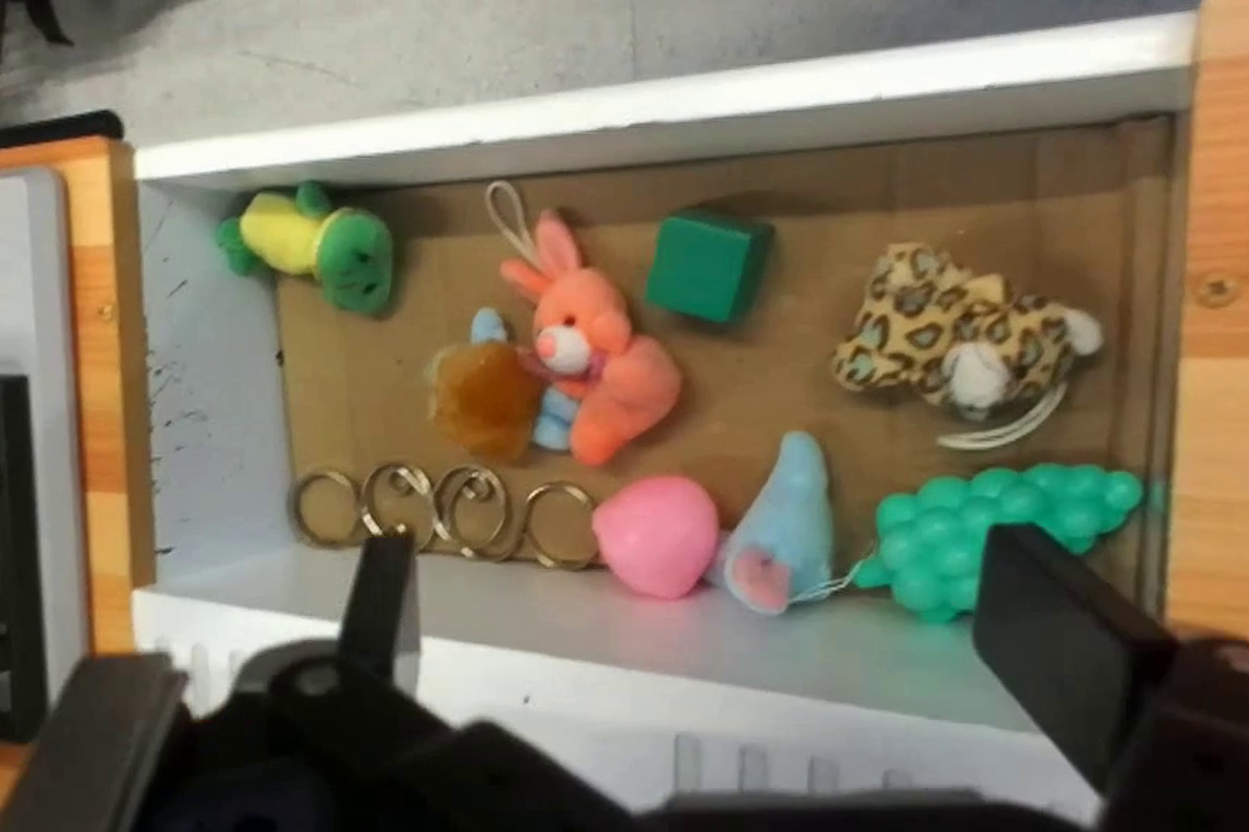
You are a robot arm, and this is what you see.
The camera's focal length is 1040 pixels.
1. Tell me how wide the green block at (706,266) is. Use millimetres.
35 millimetres
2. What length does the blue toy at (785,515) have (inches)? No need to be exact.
2 inches
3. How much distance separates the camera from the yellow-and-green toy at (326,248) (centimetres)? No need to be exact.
40 centimetres
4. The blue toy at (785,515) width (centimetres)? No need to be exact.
3 centimetres
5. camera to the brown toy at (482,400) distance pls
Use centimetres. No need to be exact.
39 centimetres
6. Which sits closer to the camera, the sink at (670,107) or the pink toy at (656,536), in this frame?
the sink
